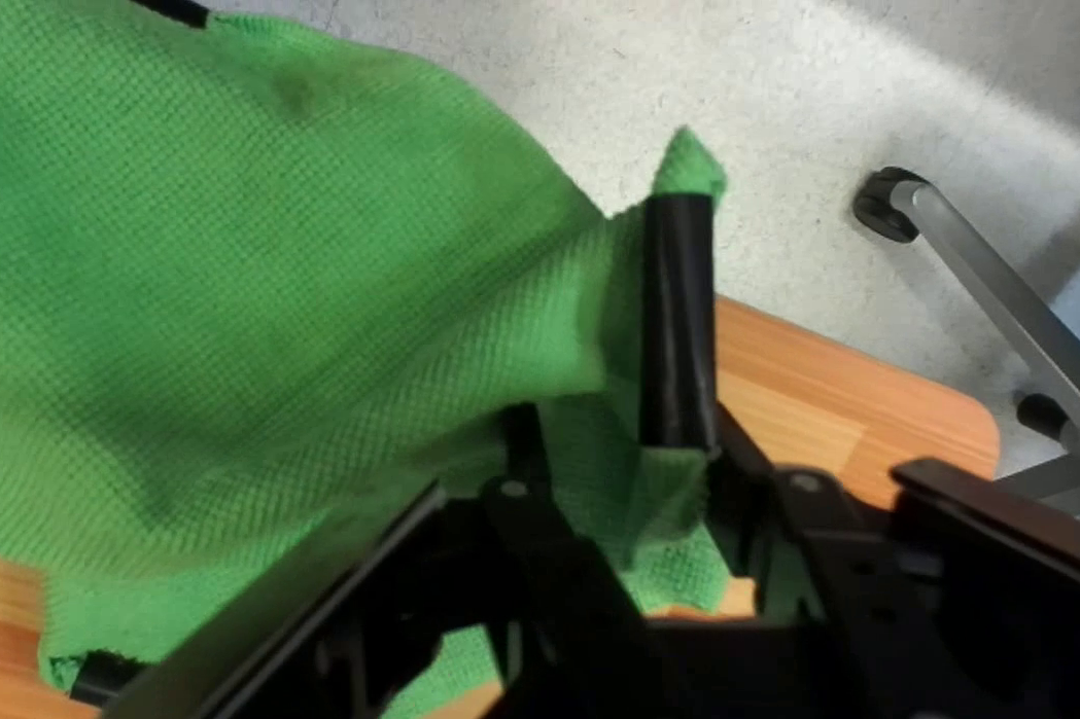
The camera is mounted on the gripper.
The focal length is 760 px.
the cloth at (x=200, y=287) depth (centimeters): 15.7
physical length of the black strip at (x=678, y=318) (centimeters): 4.6
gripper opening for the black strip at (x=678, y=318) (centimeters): 1.3
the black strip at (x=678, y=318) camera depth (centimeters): 13.3
